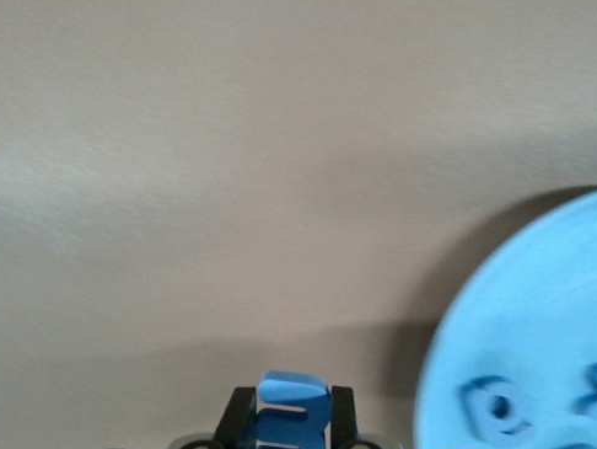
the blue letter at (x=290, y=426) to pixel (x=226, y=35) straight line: 16 centimeters
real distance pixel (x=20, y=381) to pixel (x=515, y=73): 26 centimeters
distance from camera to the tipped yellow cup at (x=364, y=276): tipped yellow cup not found
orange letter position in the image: not in the image
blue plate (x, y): (x=564, y=319)
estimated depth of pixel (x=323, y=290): 21 centimeters
